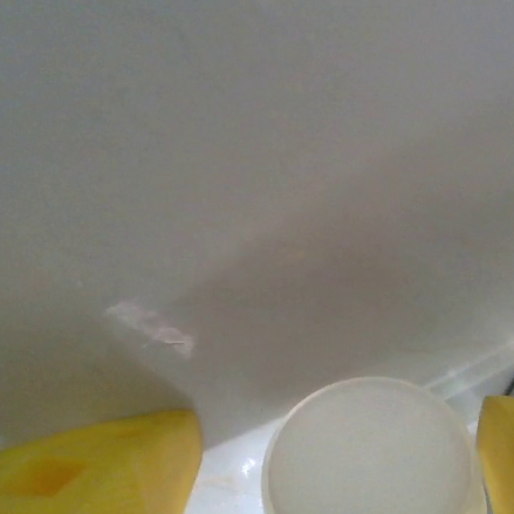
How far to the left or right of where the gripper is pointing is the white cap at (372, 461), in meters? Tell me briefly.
I'd say 0.007 m to the right.
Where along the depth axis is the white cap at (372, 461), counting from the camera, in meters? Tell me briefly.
It's roughly 0.077 m from the lens.
